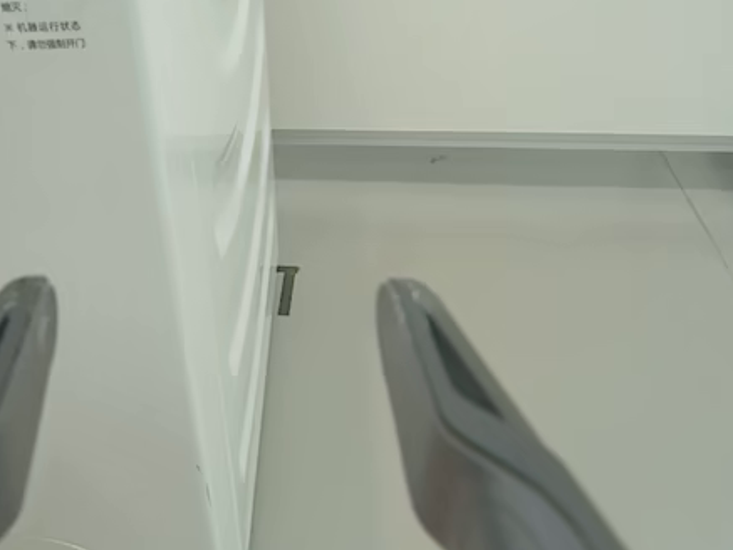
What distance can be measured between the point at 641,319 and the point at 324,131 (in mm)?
362

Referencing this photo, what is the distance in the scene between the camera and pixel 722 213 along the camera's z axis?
37.62 inches

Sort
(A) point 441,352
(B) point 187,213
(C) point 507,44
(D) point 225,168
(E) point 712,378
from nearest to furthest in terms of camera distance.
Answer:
(A) point 441,352 → (B) point 187,213 → (D) point 225,168 → (E) point 712,378 → (C) point 507,44

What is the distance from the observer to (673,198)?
975 millimetres

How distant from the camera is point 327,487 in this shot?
635 mm

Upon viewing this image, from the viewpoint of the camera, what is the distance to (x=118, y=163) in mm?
287

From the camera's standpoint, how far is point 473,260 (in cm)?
87.3

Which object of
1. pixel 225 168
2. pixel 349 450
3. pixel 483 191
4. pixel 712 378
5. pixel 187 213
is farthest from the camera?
pixel 483 191

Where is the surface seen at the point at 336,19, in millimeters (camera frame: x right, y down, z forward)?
(-32, -258, 833)

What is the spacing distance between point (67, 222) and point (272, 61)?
1.939 ft

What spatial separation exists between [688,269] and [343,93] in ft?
1.233

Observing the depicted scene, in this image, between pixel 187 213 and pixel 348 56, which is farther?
pixel 348 56

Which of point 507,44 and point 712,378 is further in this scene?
point 507,44

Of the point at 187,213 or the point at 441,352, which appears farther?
the point at 187,213

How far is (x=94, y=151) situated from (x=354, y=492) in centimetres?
41.6

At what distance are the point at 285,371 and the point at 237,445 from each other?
0.237 meters

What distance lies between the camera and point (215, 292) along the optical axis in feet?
1.257

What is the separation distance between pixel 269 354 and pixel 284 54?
32.1 centimetres

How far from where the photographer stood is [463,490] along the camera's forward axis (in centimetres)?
8.4

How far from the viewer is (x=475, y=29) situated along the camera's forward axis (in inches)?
33.23

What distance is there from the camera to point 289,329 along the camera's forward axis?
30.29 inches

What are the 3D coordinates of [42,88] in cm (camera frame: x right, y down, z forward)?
(-11.1, -6.4, 26.6)

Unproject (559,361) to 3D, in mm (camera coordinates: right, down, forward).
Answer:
(157, 72, 764)
